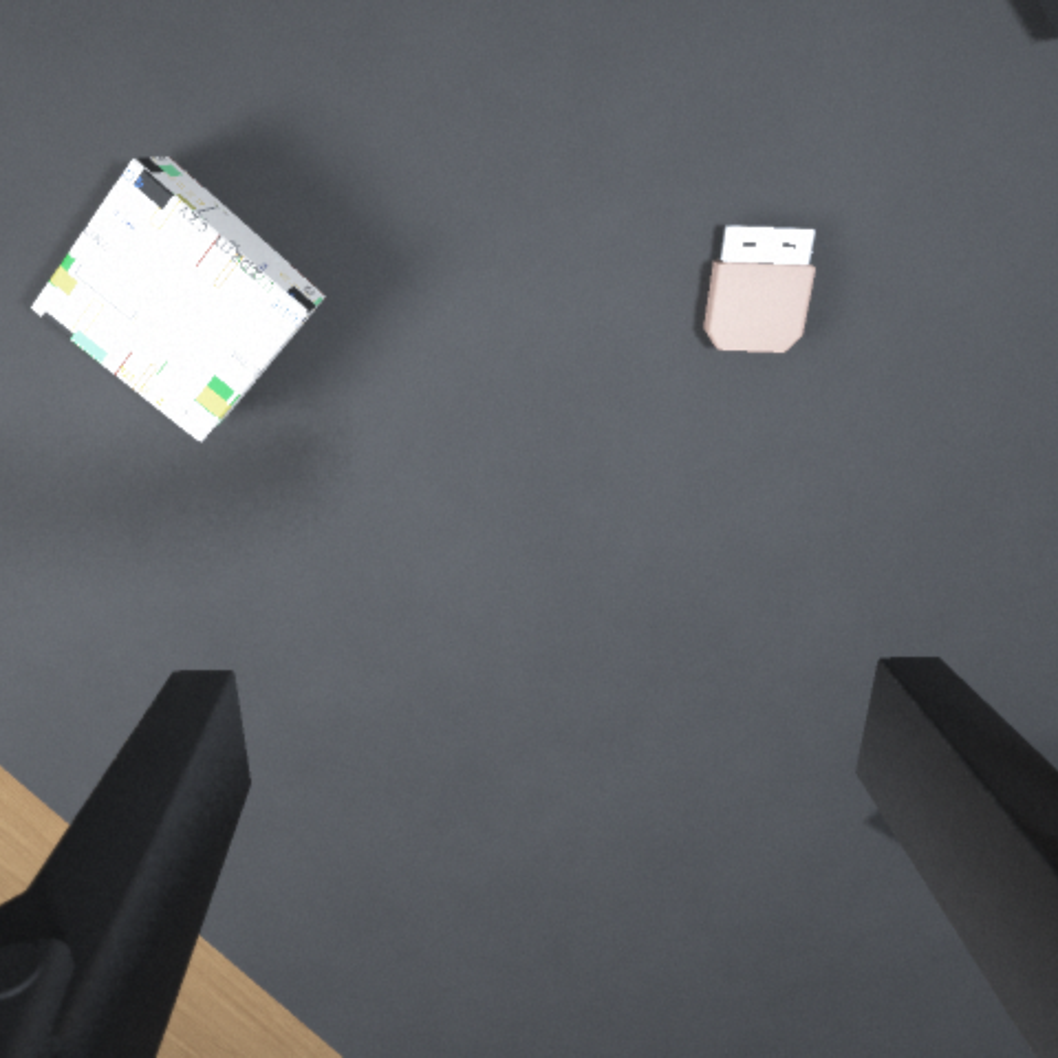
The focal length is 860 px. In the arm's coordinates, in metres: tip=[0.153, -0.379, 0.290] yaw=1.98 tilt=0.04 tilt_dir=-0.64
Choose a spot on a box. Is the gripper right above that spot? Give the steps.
Box: pixel (177, 296)
Spot straight below the gripper: (522, 349)
Offset right in the picture ≈ -0.109 m
Offset up in the picture ≈ 0.025 m
Picture right, in the arm's axes = (cos(yaw), sin(yaw)) = (cos(1.98), sin(1.98)) = (-0.398, 0.917)
Picture up, in the arm's axes = (-sin(yaw), cos(yaw)) = (-0.917, -0.398)
Move = offset right × picture right + offset up × picture up = -0.109 × (-0.398, 0.917) + 0.025 × (-0.917, -0.398) = (0.020, -0.110) m
New position = tip + move = (0.153, -0.379) + (0.020, -0.110) = (0.173, -0.489) m
Length of the move = √(0.020² + (-0.110)²) = 0.112 m
Lined up (within 0.02 m)? 0.112 ≥ 0.02, so no
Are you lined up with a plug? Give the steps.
Plug: pixel (761, 287)
Spot straight below the gripper: (522, 349)
Offset right in the picture ≈ 0.079 m
Offset up in the picture ≈ 0.022 m
Picture right, in the arm's axes = (cos(yaw), sin(yaw)) = (cos(1.98), sin(1.98)) = (-0.398, 0.917)
Picture up, in the arm's axes = (-sin(yaw), cos(yaw)) = (-0.917, -0.398)
Move = offset right × picture right + offset up × picture up = 0.079 × (-0.398, 0.917) + 0.022 × (-0.917, -0.398) = (-0.052, 0.064) m
New position = tip + move = (0.153, -0.379) + (-0.052, 0.064) = (0.101, -0.315) m
Length of the move = √((-0.052)² + 0.064²) = 0.082 m
Lined up (within 0.02 m)? 0.082 ≥ 0.02, so no
